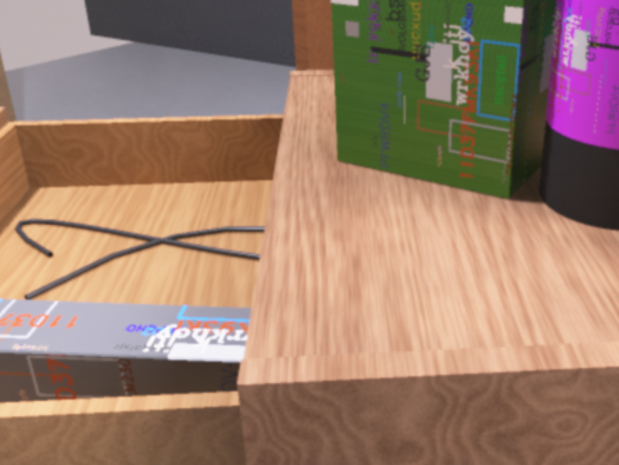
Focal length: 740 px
The estimated depth of the box at pixel [444, 18] from the camera is 34.5cm.
In this image, the depth of point [571, 196] is roughly 33.8cm.
Point [315, 464] lies at roughly 26.9cm from the camera.
distance from the box at pixel [444, 18] to point [571, 196] is roughly 10.3cm
The Euclidean distance from point [287, 371] to point [294, 75] measures 36.1cm.
In this image, the depth of point [294, 75] is roughly 57.6cm.
